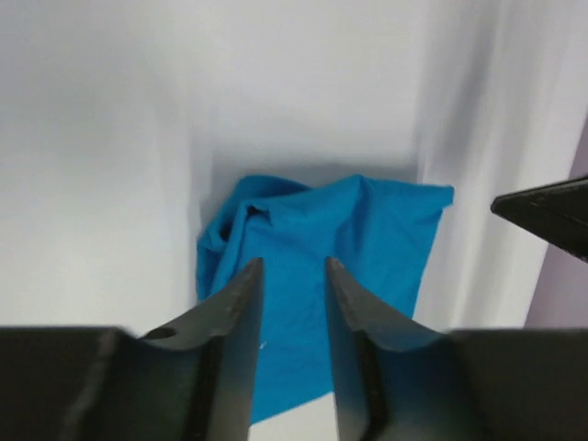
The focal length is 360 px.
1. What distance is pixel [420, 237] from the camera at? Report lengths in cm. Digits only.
33.5
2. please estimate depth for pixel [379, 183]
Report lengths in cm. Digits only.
28.6
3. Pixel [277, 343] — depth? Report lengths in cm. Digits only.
26.9
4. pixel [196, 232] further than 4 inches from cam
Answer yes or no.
Yes
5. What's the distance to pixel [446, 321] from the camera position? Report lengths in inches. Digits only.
18.9
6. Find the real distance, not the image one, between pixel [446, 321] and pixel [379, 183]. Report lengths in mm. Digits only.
291
